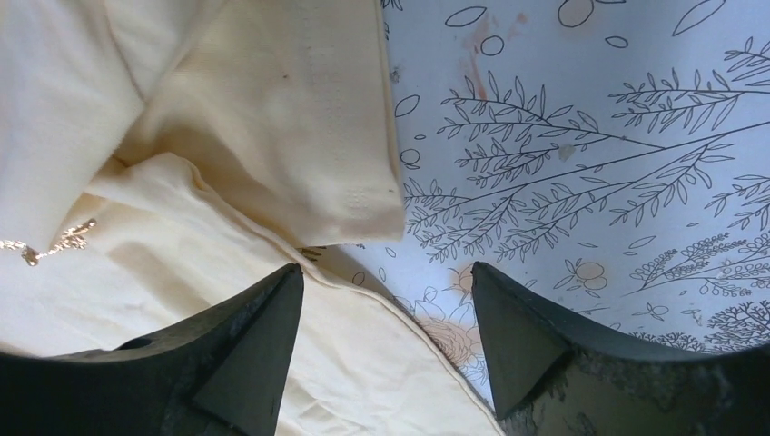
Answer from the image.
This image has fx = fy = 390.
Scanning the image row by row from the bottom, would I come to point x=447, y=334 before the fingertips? Yes.
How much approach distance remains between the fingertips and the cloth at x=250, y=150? 3.8 cm.
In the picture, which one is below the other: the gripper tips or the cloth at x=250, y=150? The gripper tips.
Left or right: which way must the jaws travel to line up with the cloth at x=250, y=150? Left.
